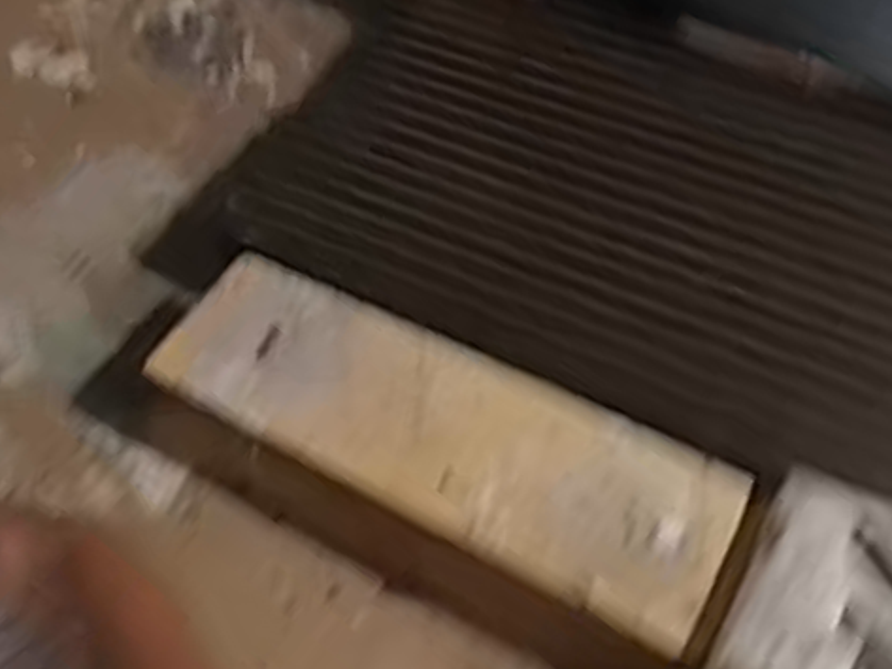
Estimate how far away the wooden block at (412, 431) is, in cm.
67.4
